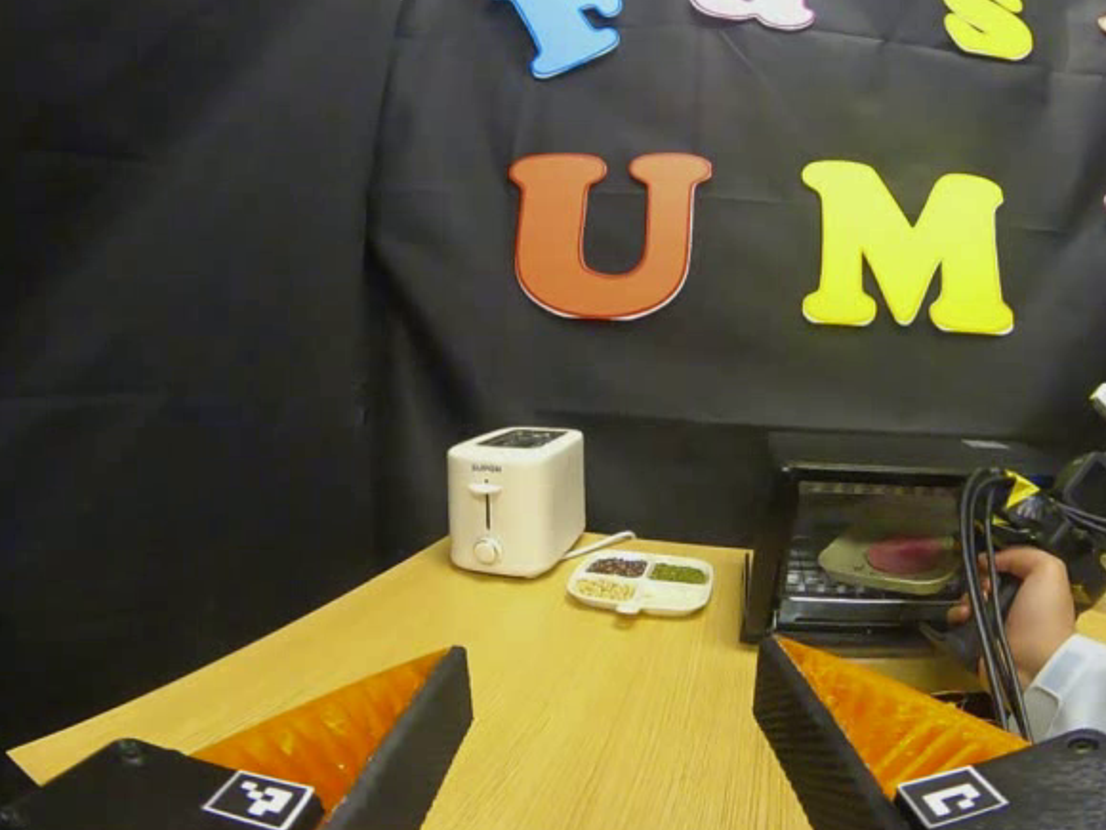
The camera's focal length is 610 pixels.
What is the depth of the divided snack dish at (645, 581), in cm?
62.2
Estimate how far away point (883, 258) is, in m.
0.826
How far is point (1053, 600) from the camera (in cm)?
28.5
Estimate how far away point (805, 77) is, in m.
0.847
